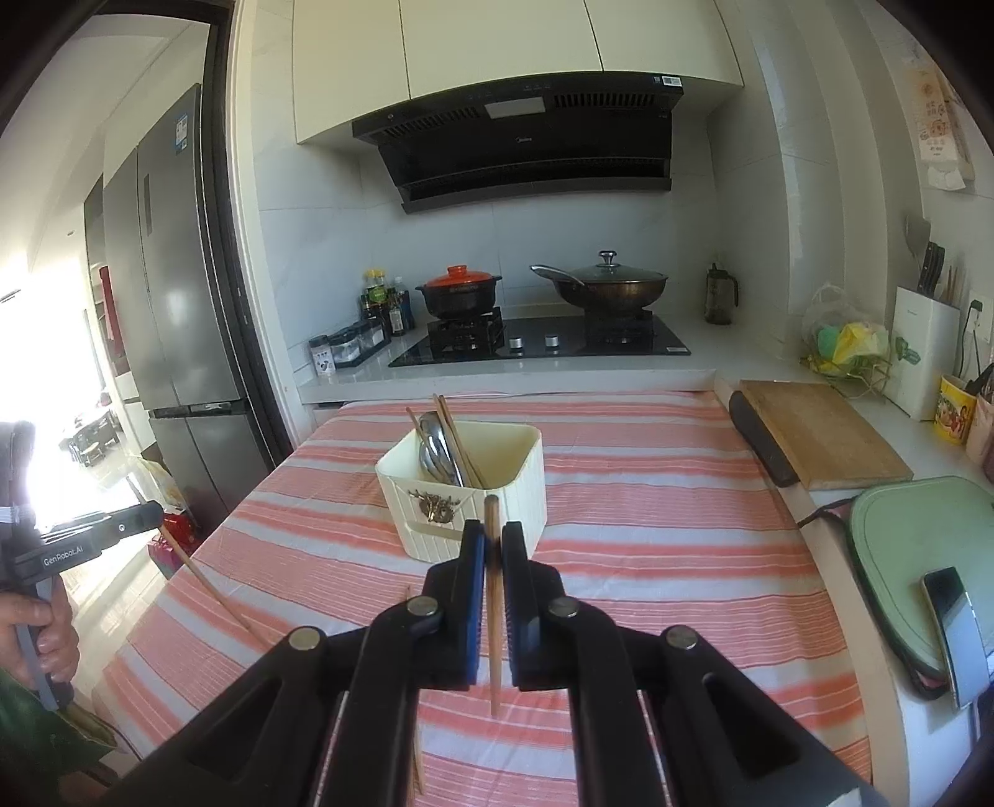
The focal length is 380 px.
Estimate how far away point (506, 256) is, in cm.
123.0
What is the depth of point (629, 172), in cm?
93.3
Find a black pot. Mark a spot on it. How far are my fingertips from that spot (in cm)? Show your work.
Where the fingertips would meet: pixel (493, 534), depth ≈ 12.9 cm
Black pot: pixel (446, 301), depth ≈ 100.5 cm
Ahead = object depth − fingertip depth = 100.5 − 12.9 = 87.6 cm
Right of the fingertips ≈ -12.0 cm
Down from the fingertips ≈ -38.8 cm
Total distance = √(ahead² + right² + down²) = √(87.6² + (-12.0)² + (-38.8)²) = 96.6 cm
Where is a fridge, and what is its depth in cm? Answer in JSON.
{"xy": [215, 449], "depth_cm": 109.9}
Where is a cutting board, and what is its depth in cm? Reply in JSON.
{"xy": [802, 410], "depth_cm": 46.6}
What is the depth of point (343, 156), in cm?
102.5
